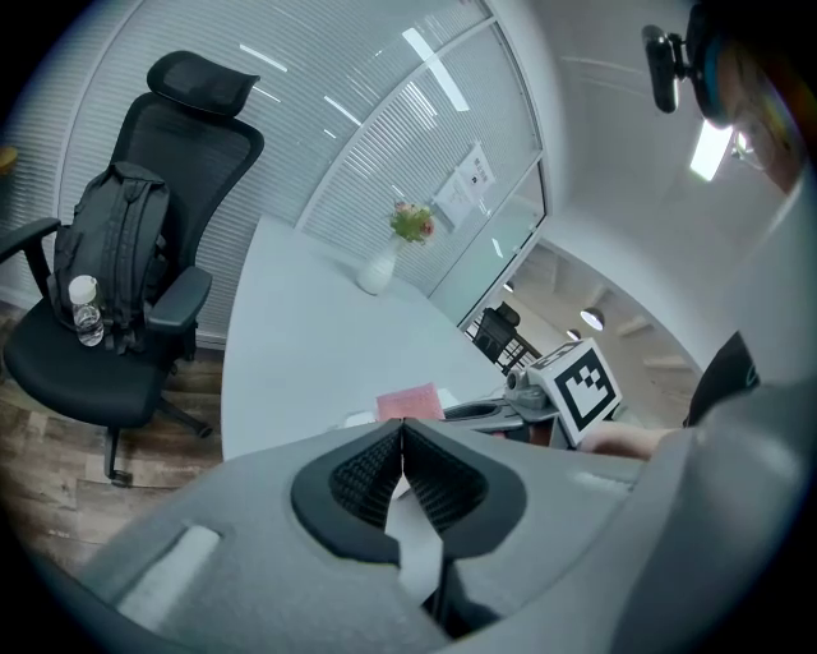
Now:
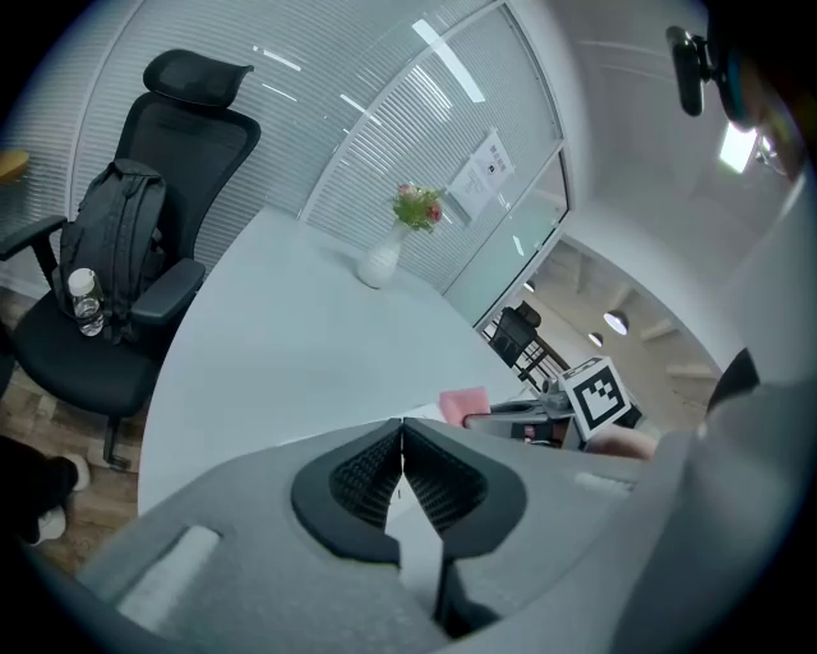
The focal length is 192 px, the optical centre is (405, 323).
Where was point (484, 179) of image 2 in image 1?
[467, 190]
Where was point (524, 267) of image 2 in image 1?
[503, 269]
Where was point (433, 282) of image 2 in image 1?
[419, 286]
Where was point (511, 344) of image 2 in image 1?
[492, 342]
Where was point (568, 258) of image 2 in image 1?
[545, 260]
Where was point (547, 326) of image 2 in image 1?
[525, 324]
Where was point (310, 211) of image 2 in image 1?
[306, 220]
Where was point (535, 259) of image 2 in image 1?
[514, 262]
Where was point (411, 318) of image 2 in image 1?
[407, 321]
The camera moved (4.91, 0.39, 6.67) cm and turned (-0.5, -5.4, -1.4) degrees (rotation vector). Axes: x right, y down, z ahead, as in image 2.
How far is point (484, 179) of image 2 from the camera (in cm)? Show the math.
In image 1: (467, 190)
Lens distortion: too large to triangulate
Depth: about 101.3 cm
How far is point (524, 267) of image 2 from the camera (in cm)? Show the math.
In image 1: (503, 269)
Lens distortion: too large to triangulate
Depth: about 206.9 cm
